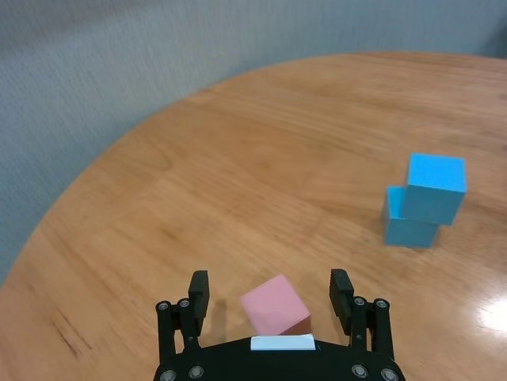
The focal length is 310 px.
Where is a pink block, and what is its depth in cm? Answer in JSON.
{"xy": [275, 305], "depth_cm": 17.3}
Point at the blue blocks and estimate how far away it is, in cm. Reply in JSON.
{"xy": [425, 199], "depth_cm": 18.3}
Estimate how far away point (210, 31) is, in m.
0.410
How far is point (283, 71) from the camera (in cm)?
43.8
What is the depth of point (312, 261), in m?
0.223
